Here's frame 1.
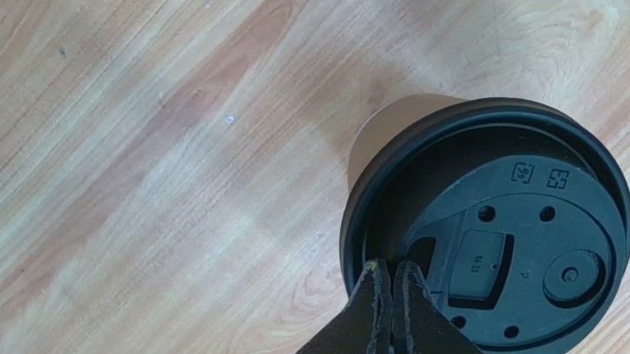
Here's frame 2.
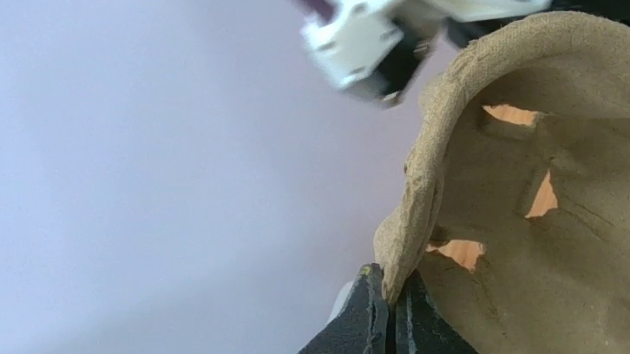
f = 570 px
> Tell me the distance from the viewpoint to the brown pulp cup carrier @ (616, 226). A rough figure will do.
14 centimetres.
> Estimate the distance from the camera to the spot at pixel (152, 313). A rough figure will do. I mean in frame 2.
69 centimetres.
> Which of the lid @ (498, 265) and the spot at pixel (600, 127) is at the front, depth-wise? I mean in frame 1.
The lid @ (498, 265).
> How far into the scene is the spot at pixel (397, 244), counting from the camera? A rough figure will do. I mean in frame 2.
12 centimetres.
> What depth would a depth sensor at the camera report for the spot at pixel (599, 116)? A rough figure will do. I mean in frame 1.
25 centimetres.
